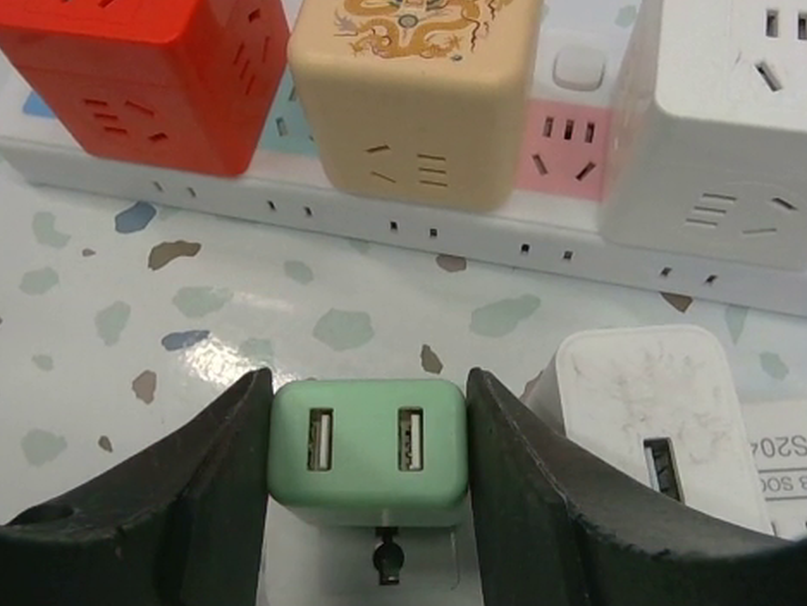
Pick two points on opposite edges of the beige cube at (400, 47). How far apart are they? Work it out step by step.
Physical span ≈ 5.6 cm
Edge pixels: (292, 33), (533, 66)
Span in the image = √((533 − 292)² + (66 − 33)²) = 243 px
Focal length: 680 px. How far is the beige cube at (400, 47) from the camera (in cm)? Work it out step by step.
Distance = focal length × physical span / span in the image = 680 × 5.6 / 243 = 15.7 cm
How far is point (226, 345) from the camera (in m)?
0.23
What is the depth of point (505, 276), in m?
0.22
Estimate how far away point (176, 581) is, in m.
0.08
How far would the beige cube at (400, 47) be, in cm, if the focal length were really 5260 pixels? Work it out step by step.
Distance = focal length × physical span / span in the image = 5260 × 5.6 / 243 = 121.2 cm
